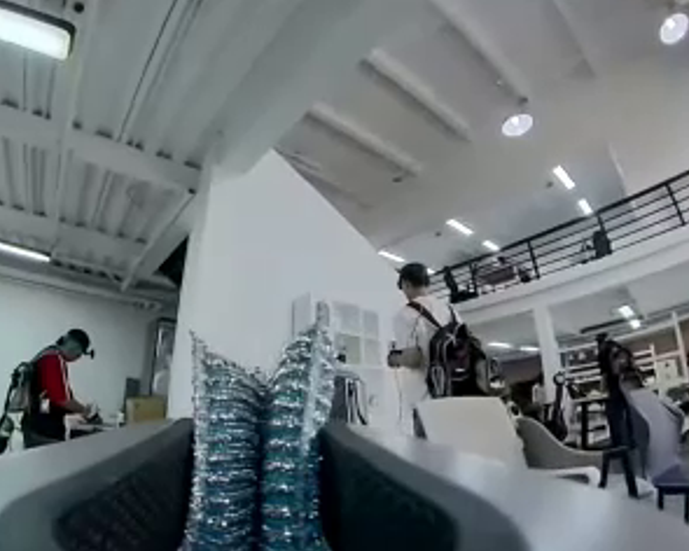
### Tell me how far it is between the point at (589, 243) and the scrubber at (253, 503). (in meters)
approx. 6.69 meters

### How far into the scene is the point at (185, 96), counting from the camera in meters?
approx. 1.85 meters

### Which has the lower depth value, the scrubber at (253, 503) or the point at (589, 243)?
the scrubber at (253, 503)

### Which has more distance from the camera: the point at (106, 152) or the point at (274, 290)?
the point at (274, 290)

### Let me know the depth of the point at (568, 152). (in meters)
approx. 5.43 meters

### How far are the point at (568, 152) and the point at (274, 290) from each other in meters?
approx. 5.39 meters

